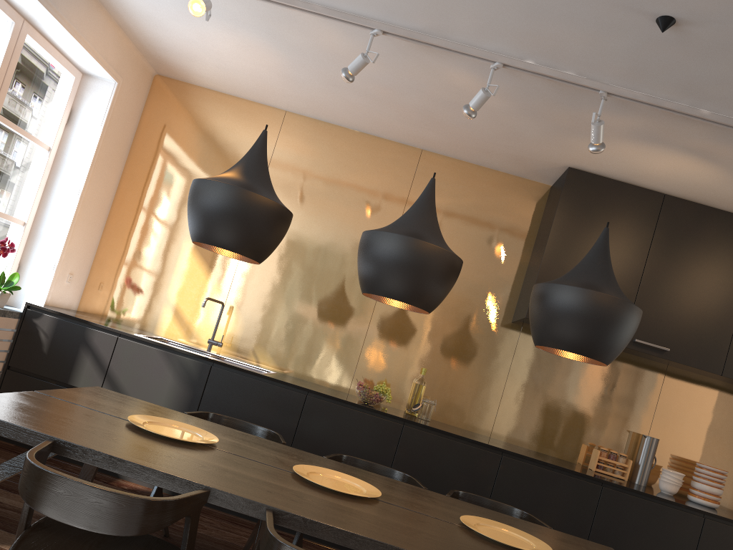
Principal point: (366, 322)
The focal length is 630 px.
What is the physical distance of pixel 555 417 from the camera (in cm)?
456

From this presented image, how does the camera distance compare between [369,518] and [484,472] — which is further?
[484,472]

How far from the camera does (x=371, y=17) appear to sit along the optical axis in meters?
3.12

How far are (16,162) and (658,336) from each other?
165 feet

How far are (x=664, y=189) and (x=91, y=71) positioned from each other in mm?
3896

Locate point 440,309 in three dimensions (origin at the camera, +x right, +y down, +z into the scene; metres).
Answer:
(0.54, -0.10, 4.65)

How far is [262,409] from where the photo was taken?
12.9 feet

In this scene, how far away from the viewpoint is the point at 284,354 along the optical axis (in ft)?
15.3

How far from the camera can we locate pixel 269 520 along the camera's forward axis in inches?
68.8

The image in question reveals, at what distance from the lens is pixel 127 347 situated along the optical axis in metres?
4.00

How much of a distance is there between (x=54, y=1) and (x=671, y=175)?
3.73 metres

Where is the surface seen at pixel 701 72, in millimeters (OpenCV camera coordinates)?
(1462, -1089, 2759)

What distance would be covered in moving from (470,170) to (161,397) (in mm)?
2711

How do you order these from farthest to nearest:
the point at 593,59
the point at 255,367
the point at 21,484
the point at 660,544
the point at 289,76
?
the point at 255,367 > the point at 289,76 > the point at 660,544 > the point at 593,59 > the point at 21,484

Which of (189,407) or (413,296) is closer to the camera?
(413,296)

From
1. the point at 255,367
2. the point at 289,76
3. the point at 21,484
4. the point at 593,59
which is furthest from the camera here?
the point at 255,367

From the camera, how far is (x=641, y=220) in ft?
13.7

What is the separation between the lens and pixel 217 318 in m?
4.71

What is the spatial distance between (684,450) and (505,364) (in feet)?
4.59

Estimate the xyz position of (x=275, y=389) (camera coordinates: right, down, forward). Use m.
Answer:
(-0.57, 0.42, 3.95)

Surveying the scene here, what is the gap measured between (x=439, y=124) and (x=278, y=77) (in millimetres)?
1118

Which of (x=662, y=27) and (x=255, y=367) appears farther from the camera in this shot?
(x=255, y=367)

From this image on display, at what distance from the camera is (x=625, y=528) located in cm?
381
